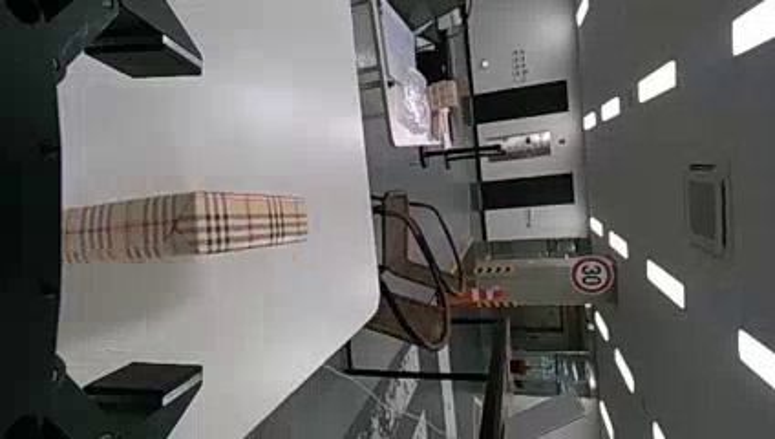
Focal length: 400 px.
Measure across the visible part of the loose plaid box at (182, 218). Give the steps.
True span ≈ 2.9 cm
Endpoints: (180, 194), (187, 254)
Span in the image = √((187 − 180)² + (254 − 194)²) = 60 px
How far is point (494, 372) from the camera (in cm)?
146.4
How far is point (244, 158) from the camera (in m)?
0.387
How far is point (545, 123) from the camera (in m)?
9.535
